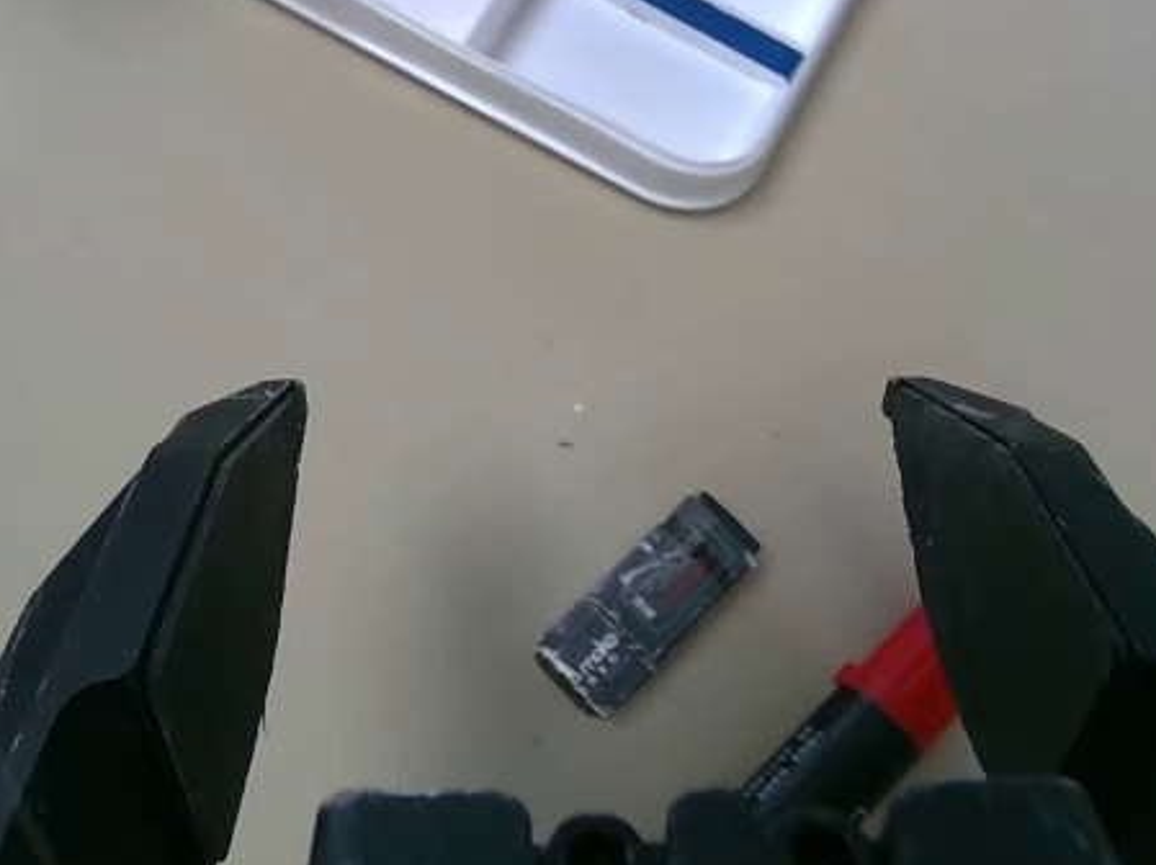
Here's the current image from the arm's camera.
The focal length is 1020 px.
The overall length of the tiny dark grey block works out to 0.045 metres.
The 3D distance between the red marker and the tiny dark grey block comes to 0.041 metres.
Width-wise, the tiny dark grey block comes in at 0.018 metres.
